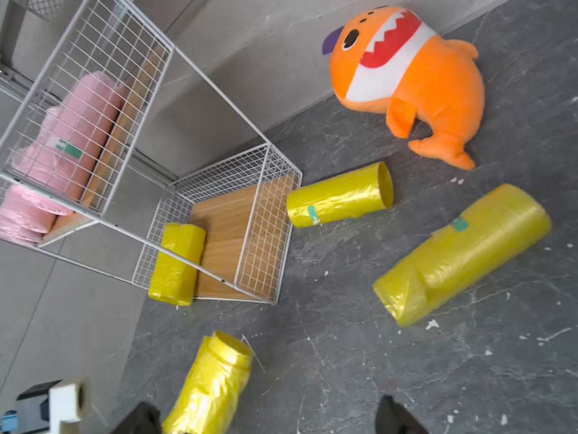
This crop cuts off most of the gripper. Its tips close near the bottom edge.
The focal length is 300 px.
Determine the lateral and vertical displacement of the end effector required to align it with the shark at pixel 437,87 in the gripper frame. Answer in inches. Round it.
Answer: Right: 7 in and up: 3 in.
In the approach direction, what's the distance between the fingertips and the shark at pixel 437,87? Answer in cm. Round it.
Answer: Approximately 29 cm.
